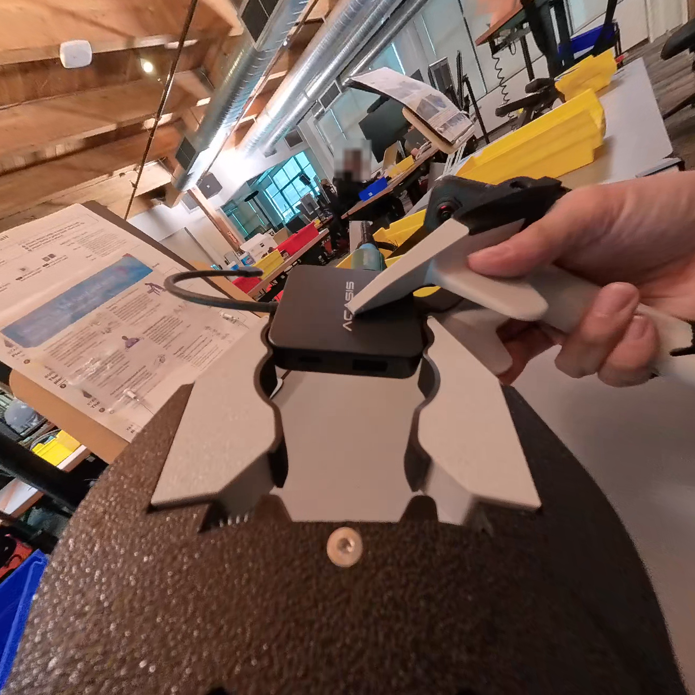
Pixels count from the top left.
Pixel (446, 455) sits 7.0 centimetres from the camera.
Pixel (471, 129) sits 112.0 centimetres from the camera.
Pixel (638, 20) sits 421.5 centimetres from the camera.
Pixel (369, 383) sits 42.3 centimetres from the camera.
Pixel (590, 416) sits 22.2 centimetres from the camera.
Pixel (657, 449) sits 18.5 centimetres from the camera.
